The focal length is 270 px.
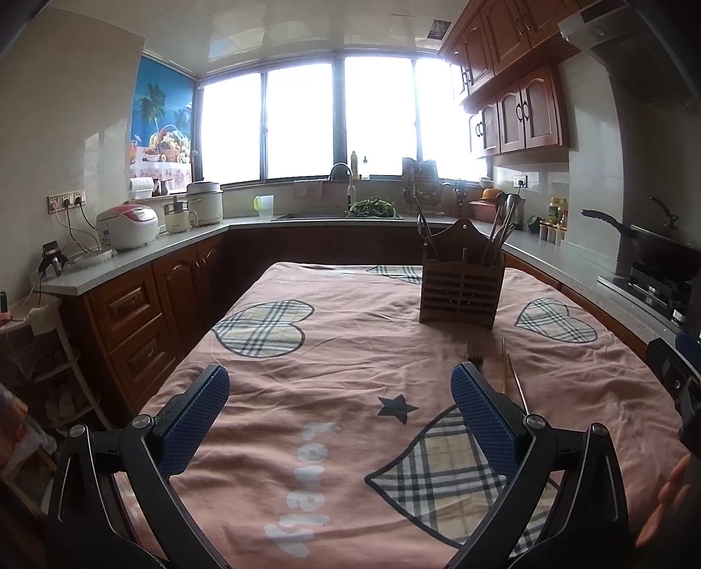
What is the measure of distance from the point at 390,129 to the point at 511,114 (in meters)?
1.11

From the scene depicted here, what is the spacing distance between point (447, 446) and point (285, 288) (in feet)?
1.61

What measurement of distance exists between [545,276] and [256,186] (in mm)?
2056

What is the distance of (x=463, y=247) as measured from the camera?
455mm

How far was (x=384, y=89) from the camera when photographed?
183.7 centimetres

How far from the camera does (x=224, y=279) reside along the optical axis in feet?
5.16

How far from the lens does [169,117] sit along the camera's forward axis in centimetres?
159.0

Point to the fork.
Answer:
(473, 357)

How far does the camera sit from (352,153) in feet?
6.13

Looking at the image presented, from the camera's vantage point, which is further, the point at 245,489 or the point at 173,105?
the point at 173,105

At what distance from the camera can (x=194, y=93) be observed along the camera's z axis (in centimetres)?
180.8

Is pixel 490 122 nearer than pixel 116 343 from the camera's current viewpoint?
No

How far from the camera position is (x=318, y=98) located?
1915mm

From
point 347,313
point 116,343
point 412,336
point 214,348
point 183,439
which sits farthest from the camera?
point 116,343

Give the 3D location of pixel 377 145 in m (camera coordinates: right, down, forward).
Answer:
(0.332, -1.175, 2.017)

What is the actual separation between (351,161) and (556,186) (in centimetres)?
145.0

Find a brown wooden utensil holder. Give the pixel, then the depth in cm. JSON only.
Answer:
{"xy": [460, 287], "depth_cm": 42.5}

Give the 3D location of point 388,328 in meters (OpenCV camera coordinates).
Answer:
(0.087, 0.070, 0.448)

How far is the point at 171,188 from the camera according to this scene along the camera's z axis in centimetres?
182.7
